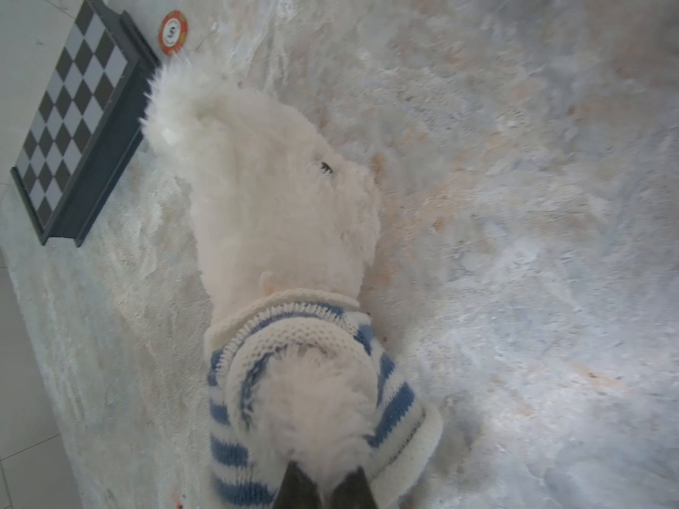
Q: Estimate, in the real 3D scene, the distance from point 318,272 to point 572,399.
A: 17 cm
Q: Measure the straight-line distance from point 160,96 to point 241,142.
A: 3 cm
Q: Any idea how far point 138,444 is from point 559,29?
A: 52 cm
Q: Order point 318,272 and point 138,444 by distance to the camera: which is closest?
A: point 318,272
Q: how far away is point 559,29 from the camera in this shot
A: 18 cm
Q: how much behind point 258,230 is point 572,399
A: 5 cm
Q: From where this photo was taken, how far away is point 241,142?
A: 13 cm
